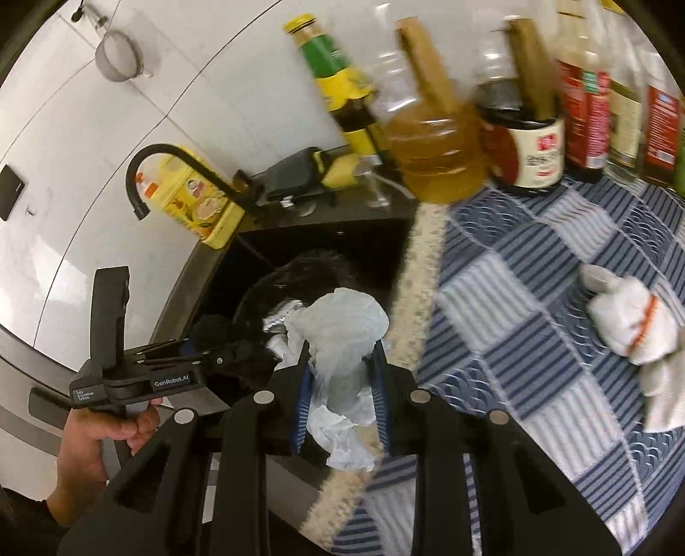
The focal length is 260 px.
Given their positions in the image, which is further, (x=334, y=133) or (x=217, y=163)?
(x=217, y=163)

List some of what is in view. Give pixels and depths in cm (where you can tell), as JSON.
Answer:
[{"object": "crumpled white tissue", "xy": [342, 333], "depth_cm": 11.5}, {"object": "curved black tap", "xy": [202, 170], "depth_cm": 39.7}, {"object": "white rag", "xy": [633, 320]}]

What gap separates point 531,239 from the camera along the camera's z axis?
21.1 centimetres

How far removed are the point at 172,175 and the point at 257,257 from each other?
27.2cm

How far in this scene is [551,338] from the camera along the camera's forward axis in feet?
0.541

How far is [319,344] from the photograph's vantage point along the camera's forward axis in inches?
4.44

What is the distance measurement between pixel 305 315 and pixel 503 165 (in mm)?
260

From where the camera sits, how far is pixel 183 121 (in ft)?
1.435

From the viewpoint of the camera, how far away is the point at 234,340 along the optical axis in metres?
0.234

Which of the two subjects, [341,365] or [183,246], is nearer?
[341,365]

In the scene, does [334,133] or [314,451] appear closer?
[314,451]

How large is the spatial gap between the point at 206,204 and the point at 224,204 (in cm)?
4.2

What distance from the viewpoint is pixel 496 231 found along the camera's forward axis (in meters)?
0.237

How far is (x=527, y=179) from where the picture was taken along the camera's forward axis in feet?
0.696

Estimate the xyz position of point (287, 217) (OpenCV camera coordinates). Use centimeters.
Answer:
(-9.5, -12.0, 46.0)

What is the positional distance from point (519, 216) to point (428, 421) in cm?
26.1

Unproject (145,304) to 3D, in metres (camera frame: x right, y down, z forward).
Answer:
(-0.424, 0.045, 0.462)

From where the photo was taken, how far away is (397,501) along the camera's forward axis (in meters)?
0.162
